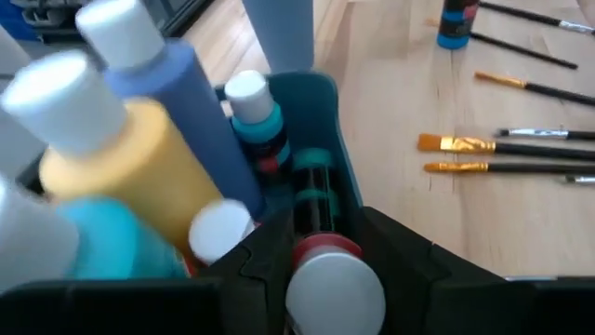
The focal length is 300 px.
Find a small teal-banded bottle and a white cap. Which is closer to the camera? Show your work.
Small teal-banded bottle: at (461, 24), depth ≈ 31.4 cm
White cap: at (59, 99), depth ≈ 8.7 cm
Depths: 8.7 < 31.4
Closer to the camera: white cap
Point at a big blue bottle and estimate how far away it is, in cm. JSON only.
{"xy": [153, 70], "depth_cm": 13.6}
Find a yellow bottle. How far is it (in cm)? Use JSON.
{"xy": [118, 156], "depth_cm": 10.1}
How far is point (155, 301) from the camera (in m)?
0.035
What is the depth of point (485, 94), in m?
0.285
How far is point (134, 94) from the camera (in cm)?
13.3
